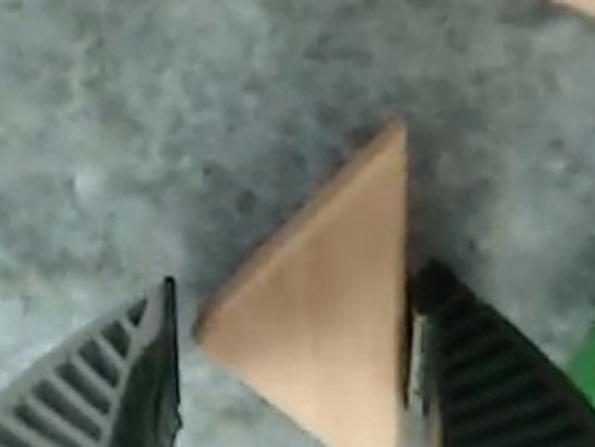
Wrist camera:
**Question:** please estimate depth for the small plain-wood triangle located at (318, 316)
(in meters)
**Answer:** roughly 0.124 m

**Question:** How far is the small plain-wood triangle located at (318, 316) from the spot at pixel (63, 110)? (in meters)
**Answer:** roughly 0.041 m

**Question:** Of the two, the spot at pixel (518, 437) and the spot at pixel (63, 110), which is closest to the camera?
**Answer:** the spot at pixel (518, 437)

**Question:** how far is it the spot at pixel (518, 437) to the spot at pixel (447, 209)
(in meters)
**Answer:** roughly 0.040 m

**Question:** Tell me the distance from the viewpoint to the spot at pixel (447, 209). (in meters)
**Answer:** roughly 0.129 m

